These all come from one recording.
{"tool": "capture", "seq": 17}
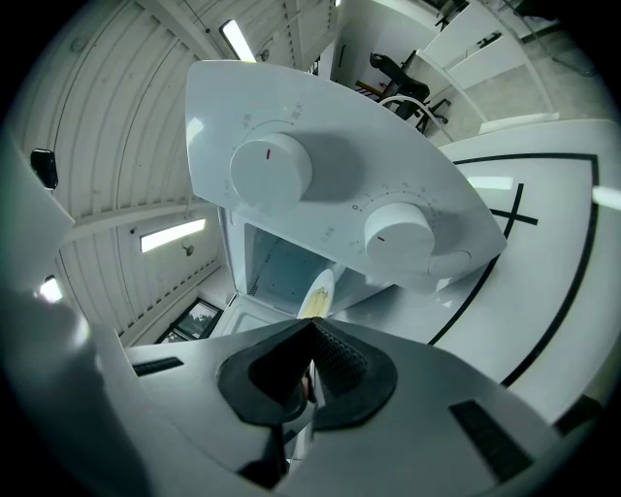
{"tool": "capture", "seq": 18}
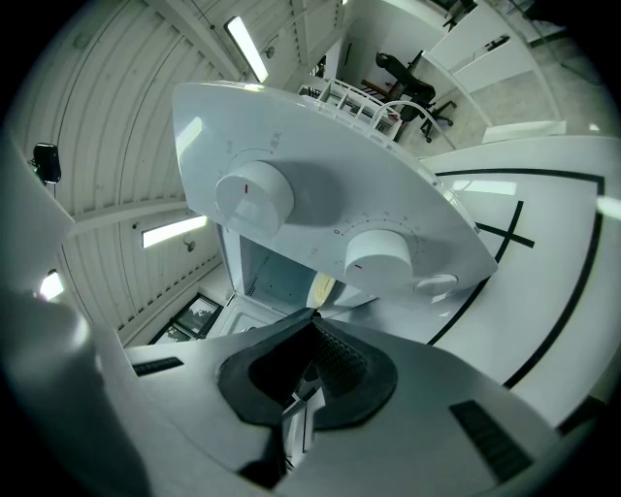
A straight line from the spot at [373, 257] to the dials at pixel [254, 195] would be 56 millimeters long.
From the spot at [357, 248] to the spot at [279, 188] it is 44 millimeters.
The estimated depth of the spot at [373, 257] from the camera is 62 millimeters.
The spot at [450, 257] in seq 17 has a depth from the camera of 80 millimeters.
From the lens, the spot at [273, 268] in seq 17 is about 418 millimeters away.
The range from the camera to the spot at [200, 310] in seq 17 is 2390 millimeters.
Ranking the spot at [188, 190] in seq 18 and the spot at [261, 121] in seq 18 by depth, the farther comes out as the spot at [188, 190] in seq 18.
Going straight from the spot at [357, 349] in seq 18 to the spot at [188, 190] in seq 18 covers 142 millimeters.
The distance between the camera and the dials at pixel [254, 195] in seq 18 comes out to 53 millimeters.
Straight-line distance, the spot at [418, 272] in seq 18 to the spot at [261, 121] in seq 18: 116 millimeters.
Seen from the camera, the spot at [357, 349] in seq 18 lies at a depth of 64 millimeters.
